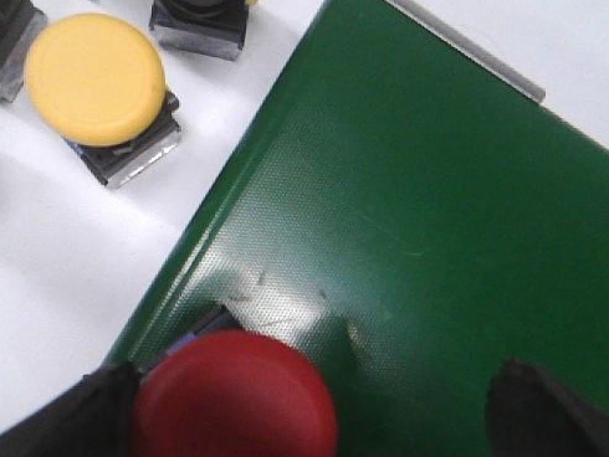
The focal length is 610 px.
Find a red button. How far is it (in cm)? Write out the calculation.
Pixel: (233, 446)
Opposite edges: (131, 427), (334, 450)
Apparent size = sqrt((334 - 131)^2 + (450 - 427)^2) = 204 px
Physical size ≈ 3.9 cm
Distance = focal length * physical size / apparent size = 610 * 3.9 / 204 = 11.7 cm
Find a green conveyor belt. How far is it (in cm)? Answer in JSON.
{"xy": [407, 222], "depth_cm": 19.8}
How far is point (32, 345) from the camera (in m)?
0.239
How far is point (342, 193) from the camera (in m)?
0.194
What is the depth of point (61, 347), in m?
0.241
